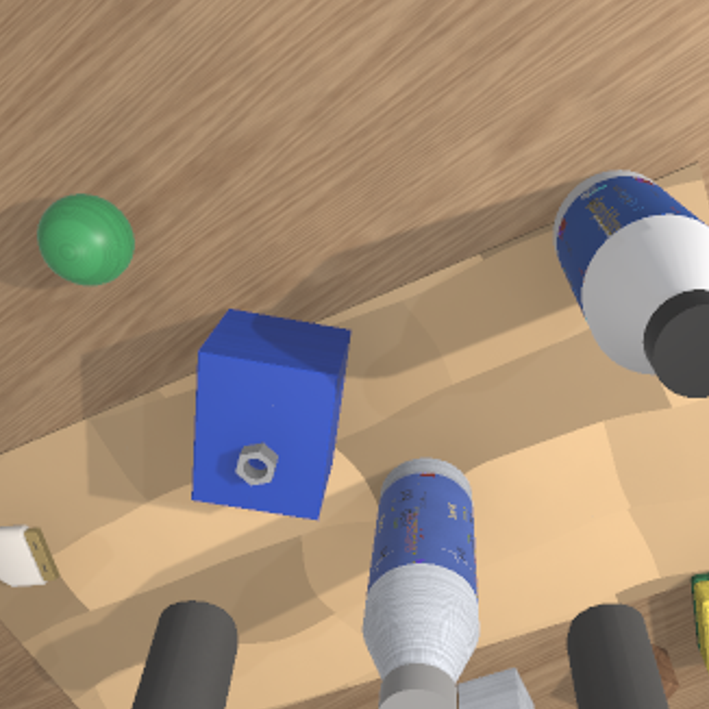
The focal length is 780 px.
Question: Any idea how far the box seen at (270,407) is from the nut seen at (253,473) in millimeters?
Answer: 33

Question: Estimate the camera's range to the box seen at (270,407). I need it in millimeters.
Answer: 345

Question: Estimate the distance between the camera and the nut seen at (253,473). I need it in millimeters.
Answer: 354

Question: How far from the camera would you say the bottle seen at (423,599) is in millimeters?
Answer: 309

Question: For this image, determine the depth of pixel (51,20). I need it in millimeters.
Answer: 351

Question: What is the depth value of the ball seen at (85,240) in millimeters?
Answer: 346

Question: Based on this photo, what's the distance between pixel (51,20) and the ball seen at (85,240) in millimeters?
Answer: 91

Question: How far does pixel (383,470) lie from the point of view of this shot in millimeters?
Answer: 416

